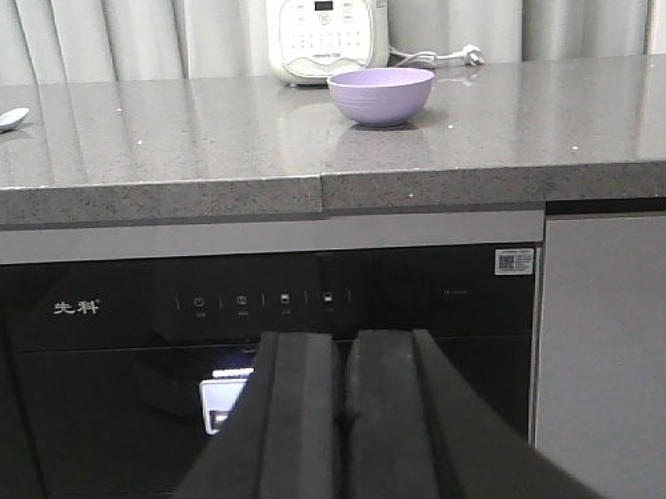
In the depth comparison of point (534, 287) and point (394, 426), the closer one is point (394, 426).
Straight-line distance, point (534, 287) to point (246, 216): 318 millimeters.
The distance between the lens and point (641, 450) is 794 millimeters.
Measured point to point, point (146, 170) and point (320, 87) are 458 millimeters apart.
